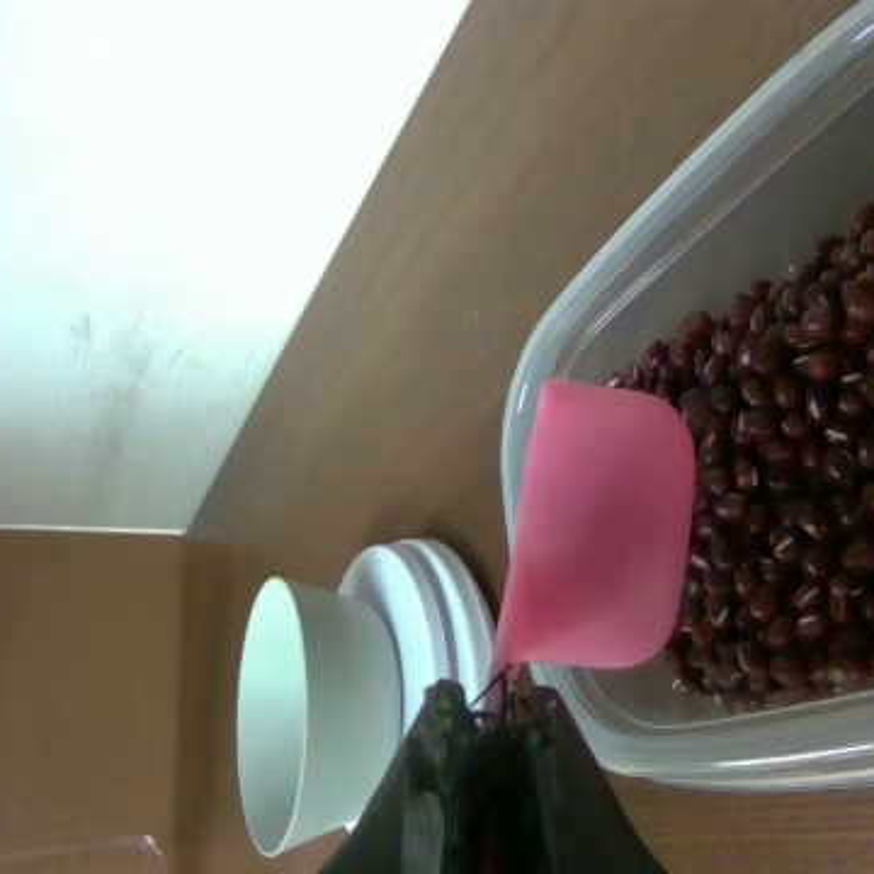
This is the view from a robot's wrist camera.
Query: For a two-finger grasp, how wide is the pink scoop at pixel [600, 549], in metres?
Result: 0.025
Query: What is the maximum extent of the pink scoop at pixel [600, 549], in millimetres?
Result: 40
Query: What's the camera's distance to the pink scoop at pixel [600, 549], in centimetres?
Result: 10.9
